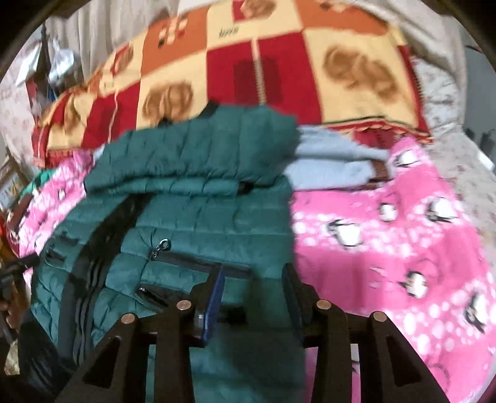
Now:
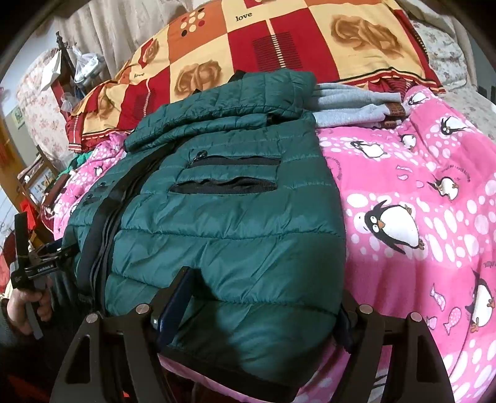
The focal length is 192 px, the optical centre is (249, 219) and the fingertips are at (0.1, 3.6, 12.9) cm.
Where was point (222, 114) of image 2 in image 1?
[187, 174]
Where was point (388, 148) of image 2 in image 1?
[366, 231]
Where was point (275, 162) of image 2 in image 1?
[245, 275]
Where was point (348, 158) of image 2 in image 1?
[322, 254]
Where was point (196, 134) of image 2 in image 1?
[159, 193]
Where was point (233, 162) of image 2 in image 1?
[199, 269]
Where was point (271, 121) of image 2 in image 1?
[242, 190]
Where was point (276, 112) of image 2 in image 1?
[250, 180]
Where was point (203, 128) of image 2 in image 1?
[167, 190]
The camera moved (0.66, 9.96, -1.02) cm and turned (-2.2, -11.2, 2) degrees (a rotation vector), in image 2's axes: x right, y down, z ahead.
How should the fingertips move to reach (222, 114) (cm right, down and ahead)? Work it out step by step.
Same point in image 1: (187, 174)
Lens distortion: too large to triangulate
Depth by eye ≈ 27.7 cm
Right of the camera ≈ -4.5 cm
Down from the camera ≈ -17.2 cm
Offset = (right, down, depth) - fingertips = (-4.5, -17.2, 27.7) - (0.1, 3.6, 12.9) = (-4.6, -20.8, 14.8) cm
Between the fingers? no
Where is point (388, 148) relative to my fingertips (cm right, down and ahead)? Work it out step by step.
Same point in image 1: (366, 231)
Lens distortion: too large to triangulate
Depth by eye ≈ 20.1 cm
Right of the camera ≈ 19.3 cm
Down from the camera ≈ -10.0 cm
Offset = (right, down, depth) - fingertips = (19.3, -10.0, 20.1) - (0.1, 3.6, 12.9) = (19.2, -13.6, 7.2) cm
Between the fingers? no
